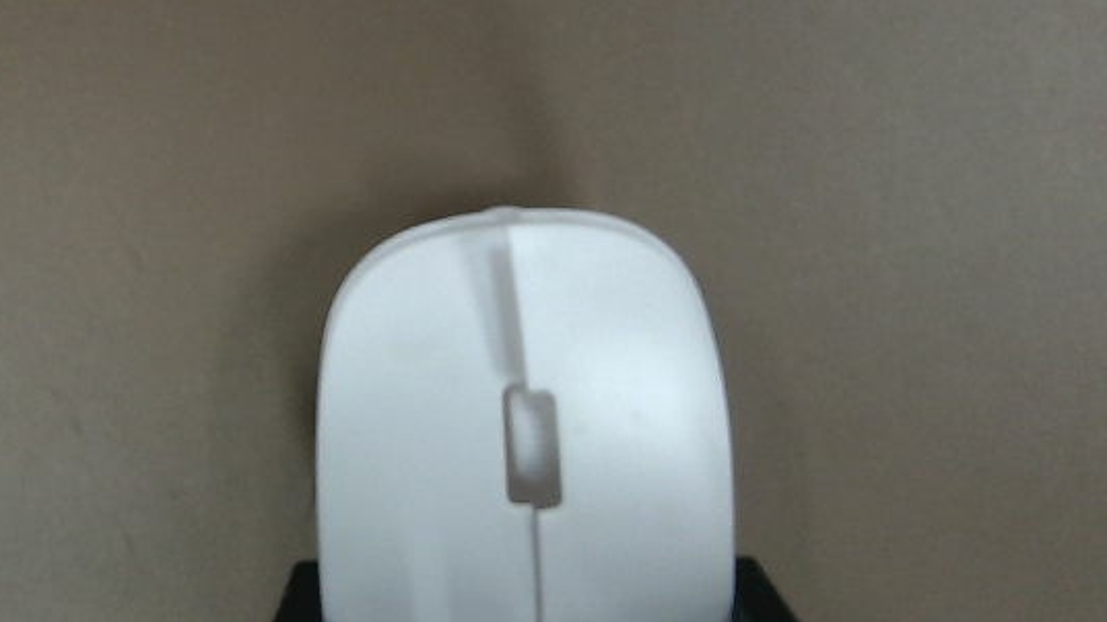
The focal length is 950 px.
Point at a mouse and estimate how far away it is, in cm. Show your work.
Location: (522, 447)
Endpoints: (318, 481), (730, 481)
Apparent span = 730 - 318 = 412 px
Actual span: about 5.7 cm
Depth = focal length * actual span / apparent span = 950 * 5.7 / 412 = 13.1 cm
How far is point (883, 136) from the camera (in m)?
0.145
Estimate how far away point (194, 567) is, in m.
0.153
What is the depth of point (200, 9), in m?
0.132
